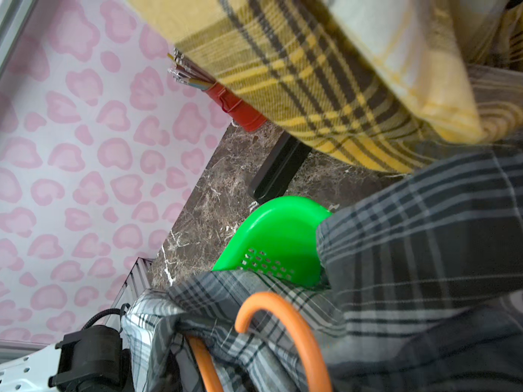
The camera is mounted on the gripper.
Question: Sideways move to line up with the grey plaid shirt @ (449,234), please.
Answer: I'd say 9.4cm right.

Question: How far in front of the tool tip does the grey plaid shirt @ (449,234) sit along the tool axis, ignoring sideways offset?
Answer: The grey plaid shirt @ (449,234): 4.0cm.

